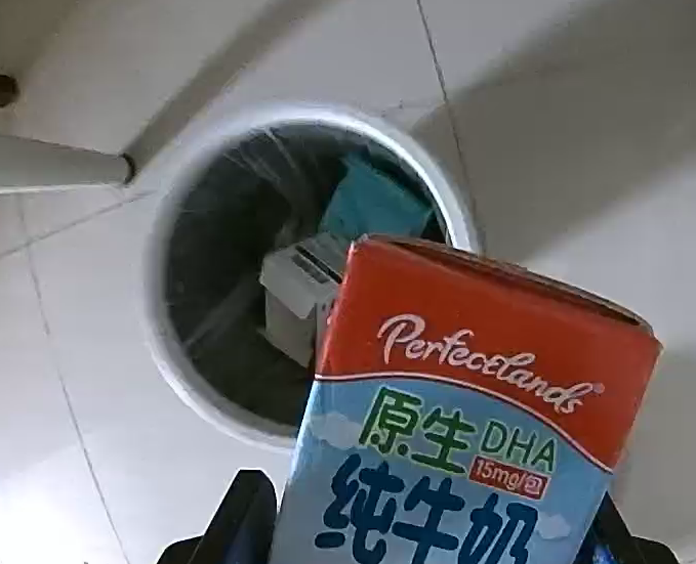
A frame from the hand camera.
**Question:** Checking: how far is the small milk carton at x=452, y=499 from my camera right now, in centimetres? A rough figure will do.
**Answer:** 9 cm

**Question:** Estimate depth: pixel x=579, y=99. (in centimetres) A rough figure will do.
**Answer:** 64 cm

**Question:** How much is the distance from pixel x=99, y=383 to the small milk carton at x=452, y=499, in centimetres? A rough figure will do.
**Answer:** 83 cm

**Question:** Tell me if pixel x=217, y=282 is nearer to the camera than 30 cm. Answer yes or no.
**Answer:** no

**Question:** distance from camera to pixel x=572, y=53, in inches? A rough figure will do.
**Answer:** 25 in

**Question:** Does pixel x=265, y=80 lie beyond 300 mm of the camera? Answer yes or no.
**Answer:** yes

